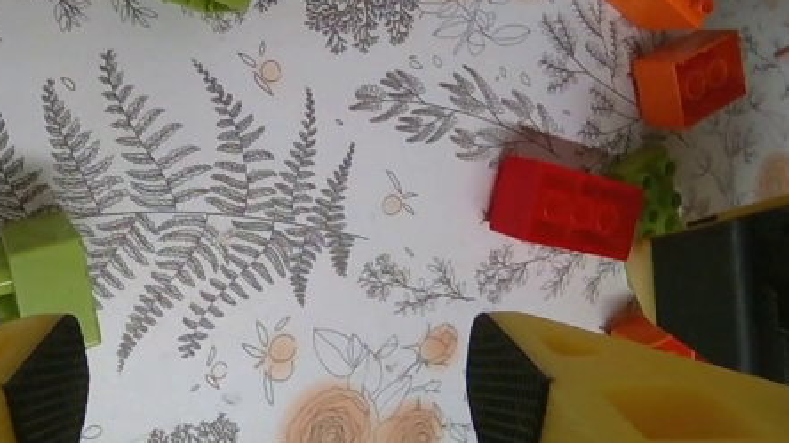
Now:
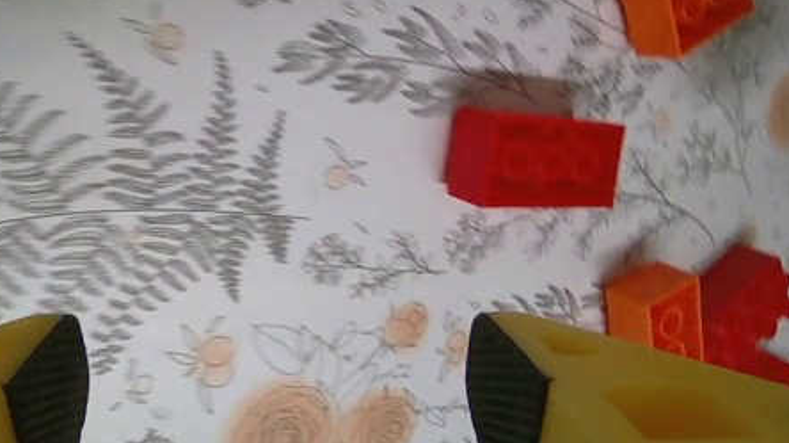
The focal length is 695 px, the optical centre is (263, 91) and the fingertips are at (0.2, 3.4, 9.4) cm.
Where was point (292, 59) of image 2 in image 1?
[365, 100]
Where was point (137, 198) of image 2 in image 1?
[232, 205]
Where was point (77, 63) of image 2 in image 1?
[197, 85]
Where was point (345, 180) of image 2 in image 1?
[399, 208]
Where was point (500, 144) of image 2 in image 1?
[541, 191]
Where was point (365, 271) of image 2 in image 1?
[409, 291]
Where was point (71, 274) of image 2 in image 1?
[173, 265]
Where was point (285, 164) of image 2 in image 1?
[352, 189]
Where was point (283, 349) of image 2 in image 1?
[336, 353]
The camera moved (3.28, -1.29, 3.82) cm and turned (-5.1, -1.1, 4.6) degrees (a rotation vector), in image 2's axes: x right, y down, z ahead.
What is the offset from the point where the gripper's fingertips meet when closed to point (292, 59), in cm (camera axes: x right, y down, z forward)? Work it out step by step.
In image 1: (365, 100)
Lens distortion: small
With the camera's turn undone = (365, 100) rotated by (5.1, 1.1, -4.6) degrees = (377, 29)
Shift in x = 377 − 292 = 85 px
Pixels from centre = 377 − 263 = 114 px
Depth = (focal length × move right − pixels from centre × move ahead) ÷ shift = (695 × 3.28 − 114 × 3.82) ÷ 85 = (2279.6 − 435.48) ÷ 85 = 1844.12 ÷ 85 = 21.7 cm
Right of the camera = (x − centre x) × depth ÷ focal length = (292 − 263) × 21.7 ÷ 695 = 0.9 cm
Down from the camera = (y − centre y) × depth ÷ focal length = (59 − 91) × 21.7 ÷ 695 = -1.0 cm
From the fingertips = (right, down, depth) − fingertips = (0.9, -1.0, 21.7) − (0.2, 3.4, 9.4) = (0.7, -4.4, 12.3) cm
Between the fingers? no
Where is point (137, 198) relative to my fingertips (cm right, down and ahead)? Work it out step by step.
In image 1: (232, 205)
Lens distortion: small
With the camera's turn undone = (232, 205) rotated by (5.1, 1.1, -4.6) degrees = (252, 144)
Shift in x = 252 − 137 = 115 px
Pixels from centre = 252 − 263 = -11 px
Depth = (focal length × move right − pixels from centre × move ahead) ÷ shift = (695 × 3.28 − (-11) × 3.82) ÷ 115 = (2279.6 − (-42.02)) ÷ 115 = 2321.62 ÷ 115 = 20.2 cm
Right of the camera = (x − centre x) × depth ÷ focal length = (137 − 263) × 20.2 ÷ 695 = -3.7 cm
Down from the camera = (y − centre y) × depth ÷ focal length = (198 − 91) × 20.2 ÷ 695 = 3.1 cm
From the fingertips = (right, down, depth) − fingertips = (-3.7, 3.1, 20.2) − (0.2, 3.4, 9.4) = (-3.9, -0.3, 10.8) cm
Between the fingers? no
